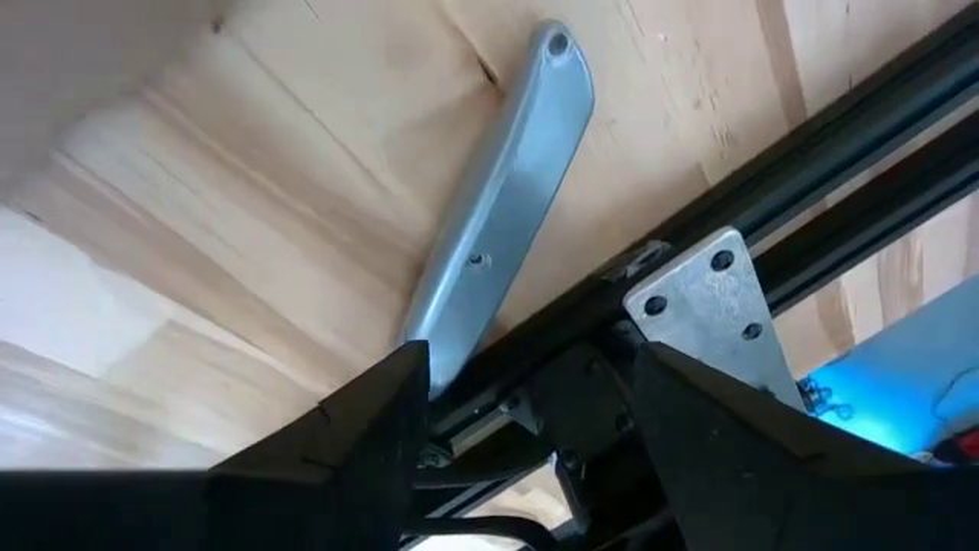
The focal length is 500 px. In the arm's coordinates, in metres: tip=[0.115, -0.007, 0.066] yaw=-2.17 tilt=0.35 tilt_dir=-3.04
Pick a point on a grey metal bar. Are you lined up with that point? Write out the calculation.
Grey metal bar: pixel (505, 230)
Where the gripper would land: (466, 202)
Gap right in the picture: about 0.014 m
Gap up in the picture: about -0.011 m
Picture right, in the arm's axes = (cos(yaw), sin(yaw)) = (cos(-2.17), sin(-2.17)) = (-0.564, -0.826)
Picture up, in the arm's axes = (-sin(yaw), cos(yaw)) = (0.826, -0.564)
Move = gap right * picture right + gap up * picture up = 0.014 * (-0.564, -0.826) + (-0.011) * (0.826, -0.564) = (-0.017, -0.005) m
Target = tip + move = (0.115, -0.007) + (-0.017, -0.005) = (0.098, -0.012) m
Length of the move = sqrt((-0.017)^2 + (-0.005)^2) = 0.018 m
Lined up (within 0.02 m)? 0.018 < 0.02, so yes
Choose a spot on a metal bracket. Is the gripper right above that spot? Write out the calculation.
Metal bracket: pixel (696, 299)
Where the gripper would land: (466, 202)
Gap right in the picture: about 0.091 m
Gap up in the picture: about -0.047 m
Picture right, in the arm's axes = (cos(yaw), sin(yaw)) = (cos(-2.17), sin(-2.17)) = (-0.564, -0.826)
Picture up, in the arm's axes = (-sin(yaw), cos(yaw)) = (0.826, -0.564)
Move = gap right * picture right + gap up * picture up = 0.091 * (-0.564, -0.826) + (-0.047) * (0.826, -0.564) = (-0.090, -0.049) m
Target = tip + move = (0.115, -0.007) + (-0.090, -0.049) = (0.025, -0.056) m
Length of the move = sqrt((-0.090)^2 + (-0.049)^2) = 0.102 m
Lined up (within 0.02 m)? 0.102 >= 0.02, so no
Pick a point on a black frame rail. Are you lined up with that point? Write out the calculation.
Black frame rail: pixel (857, 199)
Where the gripper would land: (466, 202)
Gap right in the picture: about 0.173 m
Gap up in the picture: about -0.019 m
Picture right, in the arm's axes = (cos(yaw), sin(yaw)) = (cos(-2.17), sin(-2.17)) = (-0.564, -0.826)
Picture up, in the arm's axes = (-sin(yaw), cos(yaw)) = (0.826, -0.564)
Move = gap right * picture right + gap up * picture up = 0.173 * (-0.564, -0.826) + (-0.019) * (0.826, -0.564) = (-0.113, -0.132) m
Target = tip + move = (0.115, -0.007) + (-0.113, -0.132) = (0.002, -0.139) m
Length of the move = sqrt((-0.113)^2 + (-0.132)^2) = 0.174 m
Lined up (within 0.02 m)? 0.174 >= 0.02, so no
